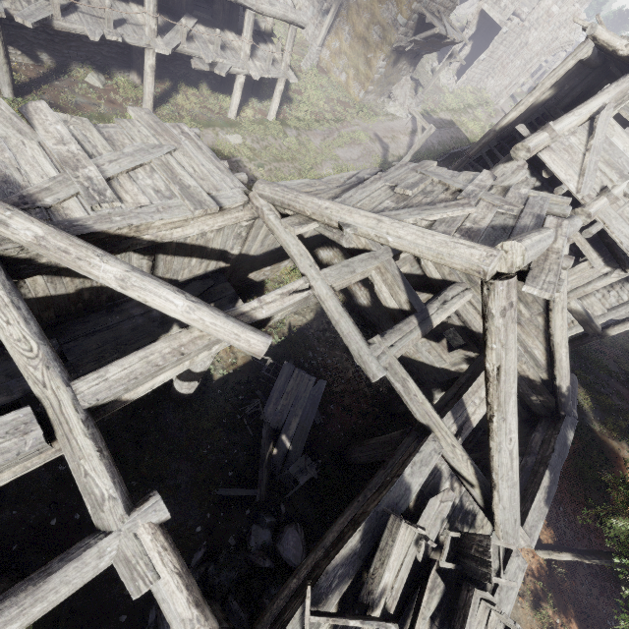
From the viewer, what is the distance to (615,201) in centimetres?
903

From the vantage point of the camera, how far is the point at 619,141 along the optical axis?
9711 millimetres

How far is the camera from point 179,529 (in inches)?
280

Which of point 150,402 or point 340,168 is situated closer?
point 150,402

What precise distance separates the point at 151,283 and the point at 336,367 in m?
7.80

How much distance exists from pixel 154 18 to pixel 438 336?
51.3 feet

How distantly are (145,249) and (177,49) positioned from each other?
11952 mm

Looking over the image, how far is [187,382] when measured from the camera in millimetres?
7105

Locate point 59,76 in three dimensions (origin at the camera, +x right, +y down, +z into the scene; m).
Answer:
(-10.40, -9.72, 12.82)

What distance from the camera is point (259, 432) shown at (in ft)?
29.5

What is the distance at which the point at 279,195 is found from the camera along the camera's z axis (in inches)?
254

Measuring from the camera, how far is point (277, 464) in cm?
856

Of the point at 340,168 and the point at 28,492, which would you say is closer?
the point at 28,492

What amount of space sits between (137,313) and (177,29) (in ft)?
42.6

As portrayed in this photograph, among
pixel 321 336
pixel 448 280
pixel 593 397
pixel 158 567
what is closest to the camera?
pixel 158 567

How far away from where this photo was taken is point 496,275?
4414 millimetres

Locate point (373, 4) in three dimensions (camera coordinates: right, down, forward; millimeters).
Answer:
(3902, -20350, 20641)

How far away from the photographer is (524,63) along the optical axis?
34812 mm

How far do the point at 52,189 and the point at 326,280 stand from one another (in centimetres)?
492

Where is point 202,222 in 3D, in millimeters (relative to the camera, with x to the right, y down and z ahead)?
(-2315, -1907, 6527)

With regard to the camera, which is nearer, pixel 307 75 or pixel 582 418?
pixel 582 418

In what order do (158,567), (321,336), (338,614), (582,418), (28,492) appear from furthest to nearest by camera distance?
(582,418) → (321,336) → (28,492) → (338,614) → (158,567)

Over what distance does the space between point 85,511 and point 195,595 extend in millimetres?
4816
